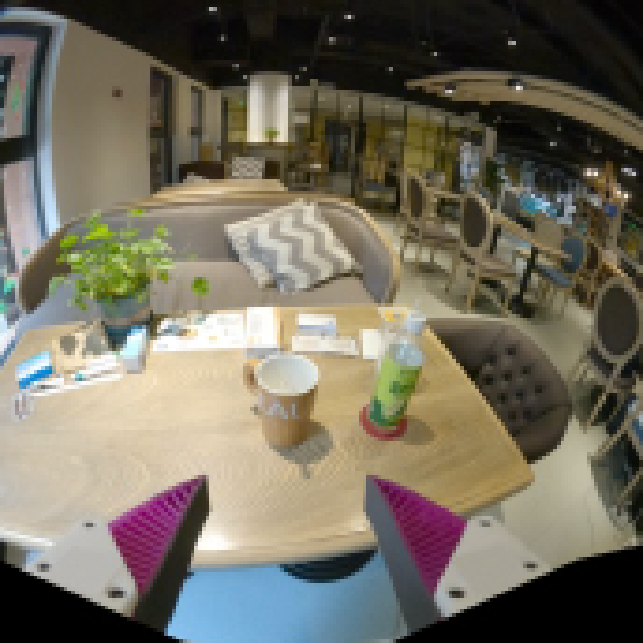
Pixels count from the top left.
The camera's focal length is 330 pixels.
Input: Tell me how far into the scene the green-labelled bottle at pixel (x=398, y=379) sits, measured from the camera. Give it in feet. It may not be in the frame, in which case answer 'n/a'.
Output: 1.6 feet.
